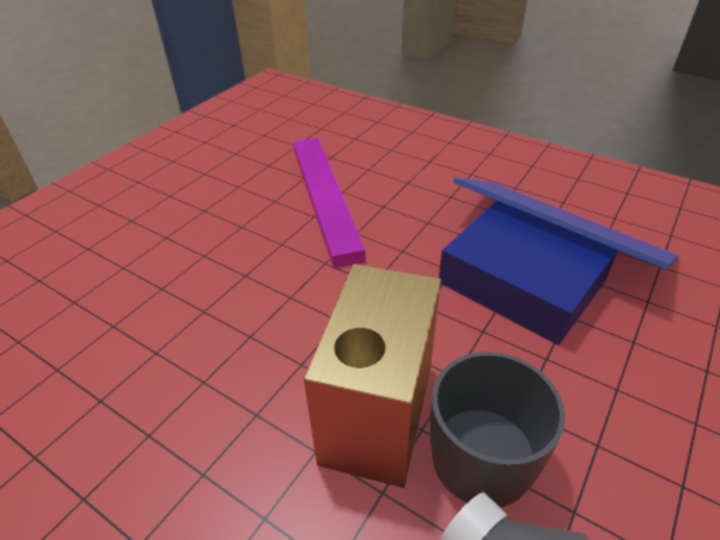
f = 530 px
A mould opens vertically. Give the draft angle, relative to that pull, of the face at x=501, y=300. 0 degrees
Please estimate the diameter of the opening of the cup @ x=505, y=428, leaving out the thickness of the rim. 5.7 cm
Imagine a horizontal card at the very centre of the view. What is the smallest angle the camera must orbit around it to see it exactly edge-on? 43 degrees
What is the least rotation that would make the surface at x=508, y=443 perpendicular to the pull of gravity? 0 degrees
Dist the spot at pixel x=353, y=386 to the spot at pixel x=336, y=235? 19.8 cm
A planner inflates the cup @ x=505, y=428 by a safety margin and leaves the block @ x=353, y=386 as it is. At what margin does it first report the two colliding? 0.6 cm
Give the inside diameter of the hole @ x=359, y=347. 2.4 cm
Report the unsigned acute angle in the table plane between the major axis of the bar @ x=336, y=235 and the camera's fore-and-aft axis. 14 degrees
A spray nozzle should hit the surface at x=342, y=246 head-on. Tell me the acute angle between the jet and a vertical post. 2 degrees
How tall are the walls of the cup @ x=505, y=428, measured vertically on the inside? 4.6 cm
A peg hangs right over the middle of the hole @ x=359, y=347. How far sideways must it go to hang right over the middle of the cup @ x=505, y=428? 6.7 cm
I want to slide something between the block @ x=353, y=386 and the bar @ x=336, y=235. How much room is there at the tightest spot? 8.4 cm
